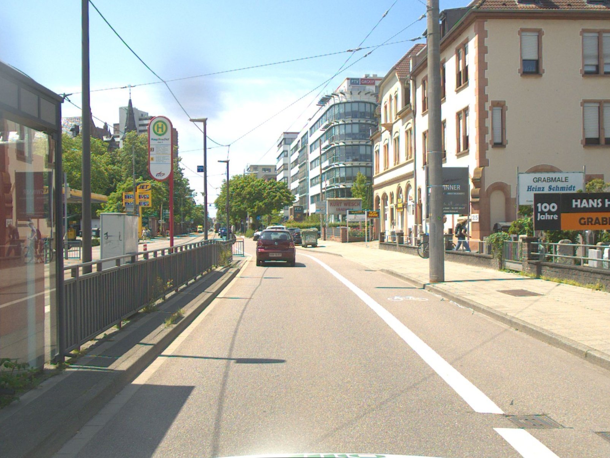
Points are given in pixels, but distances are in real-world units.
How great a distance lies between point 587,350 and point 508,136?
24281 mm

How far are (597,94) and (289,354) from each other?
2846 cm

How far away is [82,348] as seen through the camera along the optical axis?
22.1 ft

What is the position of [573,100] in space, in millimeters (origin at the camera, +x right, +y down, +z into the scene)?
(13345, -6093, 30573)

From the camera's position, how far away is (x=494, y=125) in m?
30.5

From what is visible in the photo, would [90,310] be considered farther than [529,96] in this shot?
No

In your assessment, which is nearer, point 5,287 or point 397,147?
point 5,287

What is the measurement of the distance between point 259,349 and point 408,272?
12.8 m

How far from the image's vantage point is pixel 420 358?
7.46 metres

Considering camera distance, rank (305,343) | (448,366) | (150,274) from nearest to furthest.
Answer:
(448,366) < (305,343) < (150,274)

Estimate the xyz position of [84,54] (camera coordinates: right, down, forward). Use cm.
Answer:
(-269, -204, 751)

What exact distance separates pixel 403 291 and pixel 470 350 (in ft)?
24.3

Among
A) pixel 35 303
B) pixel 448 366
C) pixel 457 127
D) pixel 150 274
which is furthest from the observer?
pixel 457 127

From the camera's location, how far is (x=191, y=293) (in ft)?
43.0

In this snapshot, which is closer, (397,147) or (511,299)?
(511,299)

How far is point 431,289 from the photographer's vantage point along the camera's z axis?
51.2 ft

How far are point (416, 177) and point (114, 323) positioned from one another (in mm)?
35852

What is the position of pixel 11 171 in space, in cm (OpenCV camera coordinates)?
(-249, -47, 521)

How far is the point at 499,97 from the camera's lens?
30253mm

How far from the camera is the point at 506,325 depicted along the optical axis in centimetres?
989

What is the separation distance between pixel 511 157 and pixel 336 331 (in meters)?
23.7

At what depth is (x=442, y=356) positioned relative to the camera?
7521 millimetres

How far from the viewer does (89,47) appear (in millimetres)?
7583
